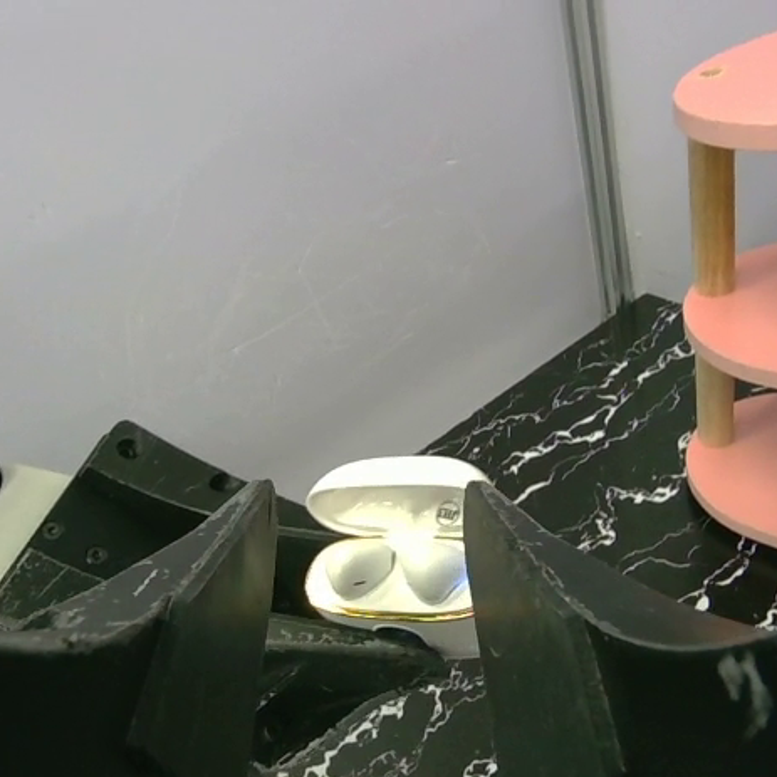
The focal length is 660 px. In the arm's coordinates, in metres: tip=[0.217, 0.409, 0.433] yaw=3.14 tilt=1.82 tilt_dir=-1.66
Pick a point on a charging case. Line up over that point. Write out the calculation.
Charging case: at (371, 502)
Going straight down, the gripper lands at: (395, 559)
Offset right in the picture ≈ -0.004 m
Offset up in the picture ≈ 0.015 m
Picture right, in the arm's axes = (cos(yaw), sin(yaw)) = (cos(3.14), sin(3.14)) = (-1.000, 0.002)
Picture up, in the arm's axes = (-sin(yaw), cos(yaw)) = (-0.002, -1.000)
Move = offset right × picture right + offset up × picture up = -0.004 × (-1.000, 0.002) + 0.015 × (-0.002, -1.000) = (0.004, -0.015) m
New position = tip + move = (0.217, 0.409) + (0.004, -0.015) = (0.221, 0.394) m
Length of the move = √(0.004² + (-0.015)²) = 0.016 m
Lined up before the move (within 0.02 m)? 0.016 < 0.02, so yes
